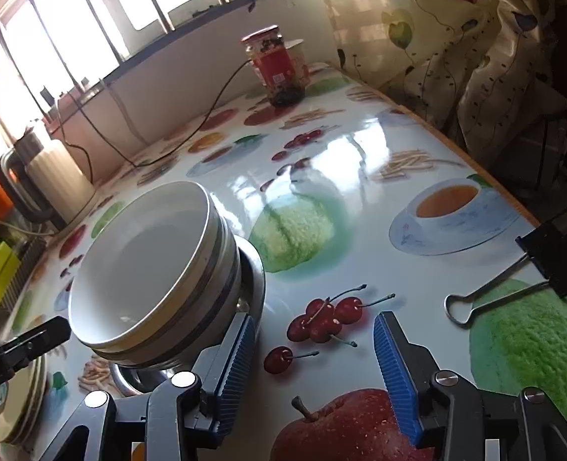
(1) If I'm looking through this camera, how far away is point (x=442, y=413)?
Solution: 6.1 cm
(2) whats closer to the camera point (x=247, y=174) or point (x=442, y=424)
Solution: point (x=442, y=424)
(3) Tell me the distance from the viewpoint to point (x=555, y=141).
Solution: 42.0 cm
(4) Tell me how far it is between point (x=442, y=424) and point (x=454, y=277).
Solution: 12.0 cm
(5) From this vantage point, how far off is point (x=454, y=277)?
Solution: 15.8 cm
